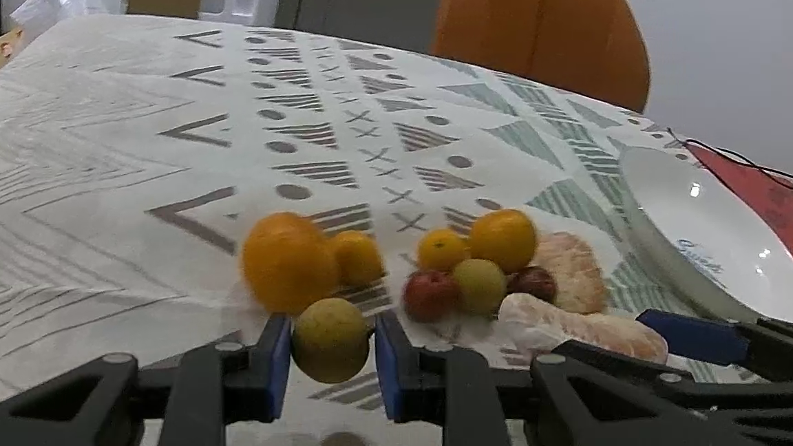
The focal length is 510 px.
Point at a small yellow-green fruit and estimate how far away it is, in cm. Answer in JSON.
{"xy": [332, 341], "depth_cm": 13.0}
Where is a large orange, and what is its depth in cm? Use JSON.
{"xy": [285, 261], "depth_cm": 19.7}
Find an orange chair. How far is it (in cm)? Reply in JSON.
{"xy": [542, 13], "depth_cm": 78.9}
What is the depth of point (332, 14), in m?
1.65
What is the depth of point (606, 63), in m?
0.81
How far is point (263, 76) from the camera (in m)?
0.39
